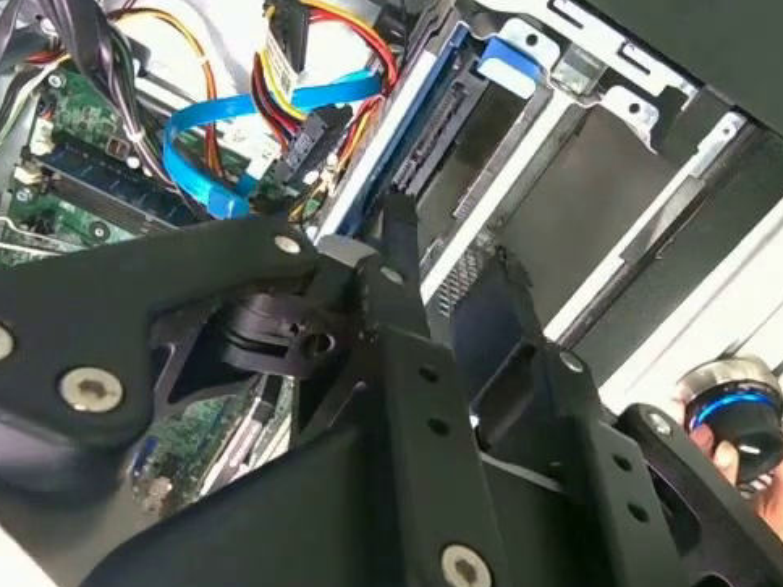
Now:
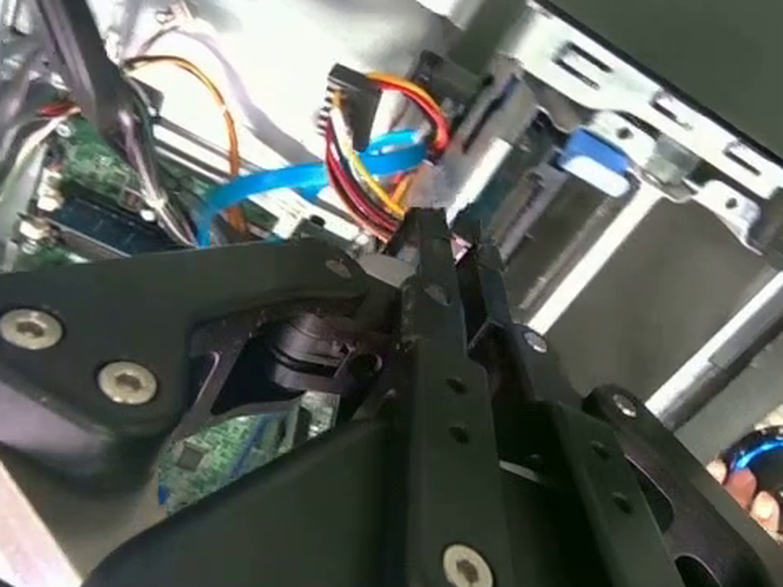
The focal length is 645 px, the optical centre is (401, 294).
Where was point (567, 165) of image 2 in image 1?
[483, 70]
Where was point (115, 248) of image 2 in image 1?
[102, 190]
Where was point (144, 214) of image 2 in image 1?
[130, 162]
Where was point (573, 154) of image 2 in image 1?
[487, 58]
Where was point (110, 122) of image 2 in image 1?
[91, 55]
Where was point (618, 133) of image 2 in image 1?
[527, 40]
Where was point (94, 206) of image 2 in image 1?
[83, 153]
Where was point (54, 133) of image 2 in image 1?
[45, 82]
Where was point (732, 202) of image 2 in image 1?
[634, 108]
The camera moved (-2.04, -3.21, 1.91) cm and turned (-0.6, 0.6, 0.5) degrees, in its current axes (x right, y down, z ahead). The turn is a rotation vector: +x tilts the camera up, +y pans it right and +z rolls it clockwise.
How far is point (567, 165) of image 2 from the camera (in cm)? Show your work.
In image 1: (483, 70)
Lens distortion: small
Corrected for the turn = (483, 70) rotated by (0.6, -0.6, -0.5) degrees = (474, 62)
Parallax in y = 62 − 165 = -103 px
Pixels from centre = 62 − 294 = -232 px
Depth = (focal length × move down − pixels from centre × move ahead) / parallax = (645 × (-3.21) − (-232) × 1.91) / (-103) = (-2070.45 − (-443.12)) / (-103) = -1627.33 / (-103) = 15.8 cm
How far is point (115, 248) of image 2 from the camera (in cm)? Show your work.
In image 1: (102, 190)
Lens distortion: small
Corrected for the turn = (102, 190) rotated by (0.6, -0.6, -0.5) degrees = (92, 185)
Parallax in y = 185 − 248 = -63 px
Pixels from centre = 185 − 294 = -109 px
Depth = (focal length × move down − pixels from centre × move ahead) / parallax = (645 × (-3.21) − (-109) × 1.91) / (-63) = (-2070.45 − (-208.19)) / (-63) = -1862.26 / (-63) = 29.6 cm
